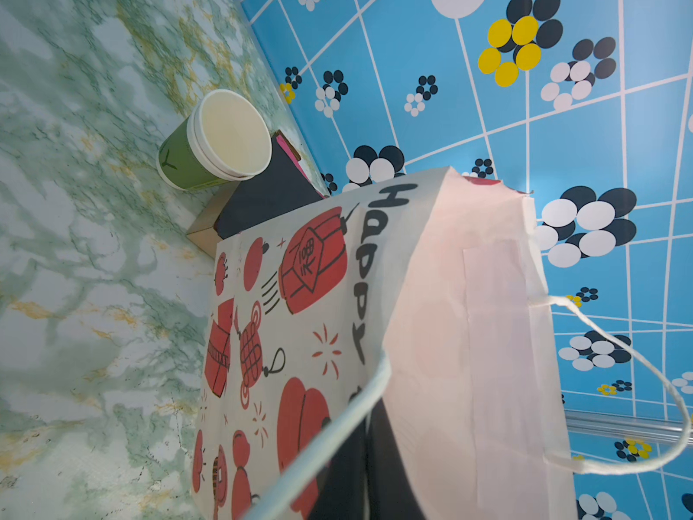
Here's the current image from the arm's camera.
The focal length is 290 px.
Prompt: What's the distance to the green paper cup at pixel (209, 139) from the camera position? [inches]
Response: approximately 12.4 inches

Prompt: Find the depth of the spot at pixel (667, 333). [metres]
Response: approximately 0.558 metres

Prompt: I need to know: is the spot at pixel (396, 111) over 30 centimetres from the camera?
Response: yes

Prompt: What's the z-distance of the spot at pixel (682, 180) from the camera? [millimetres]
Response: approximately 418 millimetres

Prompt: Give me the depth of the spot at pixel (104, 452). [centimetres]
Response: approximately 31.2 centimetres

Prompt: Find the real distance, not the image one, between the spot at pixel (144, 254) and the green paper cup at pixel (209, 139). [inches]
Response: approximately 6.0 inches

